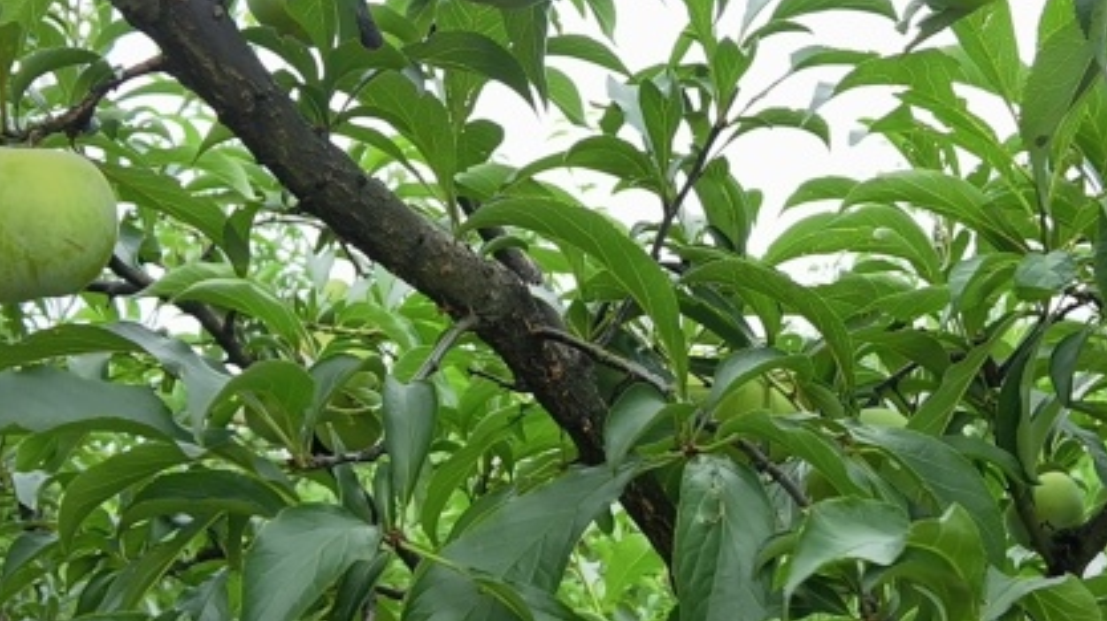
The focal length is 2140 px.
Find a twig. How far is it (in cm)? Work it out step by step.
Pixel: (88, 104)
Opposite edges: (25, 141), (163, 57)
Span in pixels = √((163 − 25)² + (141 − 57)²) = 162 px
True span ≈ 4.6 cm
Depth = focal length × true span / span in pixels = 2140 × 4.6 / 162 = 60.8 cm
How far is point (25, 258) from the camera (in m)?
0.619
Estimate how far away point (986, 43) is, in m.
0.778
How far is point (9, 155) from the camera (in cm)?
61.8
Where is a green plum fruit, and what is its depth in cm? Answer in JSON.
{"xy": [22, 221], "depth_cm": 61.4}
